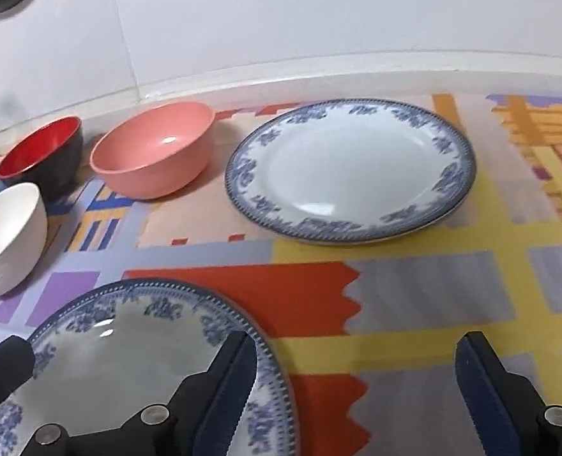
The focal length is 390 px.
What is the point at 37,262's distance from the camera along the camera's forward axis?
0.325 metres

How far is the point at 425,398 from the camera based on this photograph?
179 mm

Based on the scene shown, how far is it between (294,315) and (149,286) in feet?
0.328

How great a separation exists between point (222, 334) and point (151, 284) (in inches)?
2.69

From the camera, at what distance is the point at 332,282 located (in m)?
0.249

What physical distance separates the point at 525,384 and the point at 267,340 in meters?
0.150

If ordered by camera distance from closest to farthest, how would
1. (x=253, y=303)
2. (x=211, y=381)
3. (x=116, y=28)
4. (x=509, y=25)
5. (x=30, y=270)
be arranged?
(x=211, y=381)
(x=253, y=303)
(x=30, y=270)
(x=509, y=25)
(x=116, y=28)

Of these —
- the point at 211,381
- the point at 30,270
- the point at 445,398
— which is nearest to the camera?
the point at 211,381

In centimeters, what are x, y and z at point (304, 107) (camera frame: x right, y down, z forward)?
(2.3, -12.9, 40.8)

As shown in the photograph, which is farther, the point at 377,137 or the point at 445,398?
the point at 377,137

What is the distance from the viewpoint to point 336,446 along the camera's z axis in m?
0.171

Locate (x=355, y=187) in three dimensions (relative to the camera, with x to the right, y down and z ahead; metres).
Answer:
(0.060, -0.033, 0.313)

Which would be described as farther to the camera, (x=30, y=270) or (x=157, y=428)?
(x=30, y=270)

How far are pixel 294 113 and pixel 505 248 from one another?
0.255 metres

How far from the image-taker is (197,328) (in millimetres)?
226

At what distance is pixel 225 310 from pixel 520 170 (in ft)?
0.889

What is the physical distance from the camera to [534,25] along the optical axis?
336mm

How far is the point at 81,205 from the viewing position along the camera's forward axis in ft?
1.245

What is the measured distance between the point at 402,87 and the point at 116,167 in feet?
1.027

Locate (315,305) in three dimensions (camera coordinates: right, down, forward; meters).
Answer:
(0.020, 0.047, 0.238)

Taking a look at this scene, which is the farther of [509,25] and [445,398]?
[509,25]

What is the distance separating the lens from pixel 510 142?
0.329m

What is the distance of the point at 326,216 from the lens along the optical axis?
0.288m
